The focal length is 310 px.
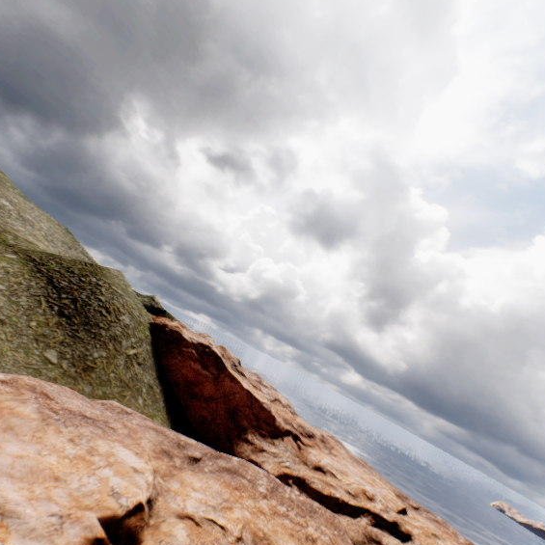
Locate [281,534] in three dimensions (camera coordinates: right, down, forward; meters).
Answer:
(0.59, 19.19, 22.55)

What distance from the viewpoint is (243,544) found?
2024 cm

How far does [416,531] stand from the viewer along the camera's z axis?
121 feet

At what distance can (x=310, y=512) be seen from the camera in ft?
86.0

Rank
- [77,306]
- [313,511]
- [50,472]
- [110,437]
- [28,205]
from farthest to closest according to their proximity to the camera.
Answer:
1. [28,205]
2. [77,306]
3. [313,511]
4. [110,437]
5. [50,472]

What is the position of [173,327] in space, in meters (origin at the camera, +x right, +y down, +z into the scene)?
(-14.21, 7.89, 43.60)

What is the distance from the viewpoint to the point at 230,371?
42.6m

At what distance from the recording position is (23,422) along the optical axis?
1814 centimetres

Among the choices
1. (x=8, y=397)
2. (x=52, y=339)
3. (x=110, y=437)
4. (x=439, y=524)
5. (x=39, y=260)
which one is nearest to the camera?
(x=8, y=397)

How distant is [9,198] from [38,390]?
52100mm

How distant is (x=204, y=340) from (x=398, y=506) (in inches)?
1531

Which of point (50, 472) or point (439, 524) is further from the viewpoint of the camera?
point (439, 524)

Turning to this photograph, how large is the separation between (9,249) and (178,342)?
2307cm

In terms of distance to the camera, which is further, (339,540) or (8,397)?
(339,540)

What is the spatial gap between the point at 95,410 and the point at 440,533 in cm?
5895

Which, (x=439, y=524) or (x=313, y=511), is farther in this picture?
(x=439, y=524)

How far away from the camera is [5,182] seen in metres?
75.9

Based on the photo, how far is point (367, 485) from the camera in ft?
152

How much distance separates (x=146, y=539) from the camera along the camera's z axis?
16.3 metres

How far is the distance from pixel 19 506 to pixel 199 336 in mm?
40693

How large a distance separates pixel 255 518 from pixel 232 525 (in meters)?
2.23

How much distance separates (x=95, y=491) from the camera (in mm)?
16186

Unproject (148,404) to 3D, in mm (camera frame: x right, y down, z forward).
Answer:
(-13363, 14178, 32712)
